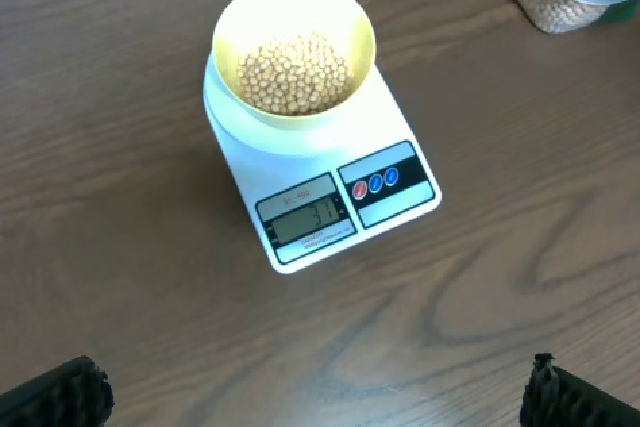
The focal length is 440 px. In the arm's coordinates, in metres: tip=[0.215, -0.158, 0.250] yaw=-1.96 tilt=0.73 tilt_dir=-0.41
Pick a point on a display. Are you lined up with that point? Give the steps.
Display: at (315, 215)
Where the gripper would land, going straight down: (310, 368)
Error right in the picture ≈ 0.001 m
Error up in the picture ≈ 0.118 m
Picture right, in the arm's axes = (cos(yaw), sin(yaw)) = (cos(-1.96), sin(-1.96)) = (-0.379, -0.925)
Picture up, in the arm's axes = (-sin(yaw), cos(yaw)) = (0.925, -0.379)
Move = error right × picture right + error up × picture up = 0.001 × (-0.379, -0.925) + 0.118 × (0.925, -0.379) = (0.109, -0.046) m
Goal = tip + move = (0.215, -0.158) + (0.109, -0.046) = (0.324, -0.204) m
Distance to move = √(0.109² + (-0.046)²) = 0.118 m
Lined up (within 0.02 m)? 0.118 ≥ 0.02, so no
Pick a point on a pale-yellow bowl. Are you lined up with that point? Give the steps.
Pale-yellow bowl: at (265, 16)
Where the gripper would land, going straight down: (310, 368)
Error right in the picture ≈ -0.041 m
Error up in the picture ≈ 0.263 m
Picture right, in the arm's axes = (cos(yaw), sin(yaw)) = (cos(-1.96), sin(-1.96)) = (-0.379, -0.925)
Picture up, in the arm's axes = (-sin(yaw), cos(yaw)) = (0.925, -0.379)
Move = error right × picture right + error up × picture up = -0.041 × (-0.379, -0.925) + 0.263 × (0.925, -0.379) = (0.259, -0.062) m
Goal = tip + move = (0.215, -0.158) + (0.259, -0.062) = (0.474, -0.220) m
Distance to move = √(0.259² + (-0.062)²) = 0.266 m
Lined up (within 0.02 m)? 0.266 ≥ 0.02, so no
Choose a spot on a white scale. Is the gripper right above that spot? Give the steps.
White scale: at (336, 183)
Where the gripper would land, going straight down: (310, 368)
Error right in the picture ≈ 0.018 m
Error up in the picture ≈ 0.146 m
Picture right, in the arm's axes = (cos(yaw), sin(yaw)) = (cos(-1.96), sin(-1.96)) = (-0.379, -0.925)
Picture up, in the arm's axes = (-sin(yaw), cos(yaw)) = (0.925, -0.379)
Move = error right × picture right + error up × picture up = 0.018 × (-0.379, -0.925) + 0.146 × (0.925, -0.379) = (0.128, -0.072) m
Goal = tip + move = (0.215, -0.158) + (0.128, -0.072) = (0.343, -0.230) m
Distance to move = √(0.128² + (-0.072)²) = 0.147 m
Lined up (within 0.02 m)? 0.147 ≥ 0.02, so no
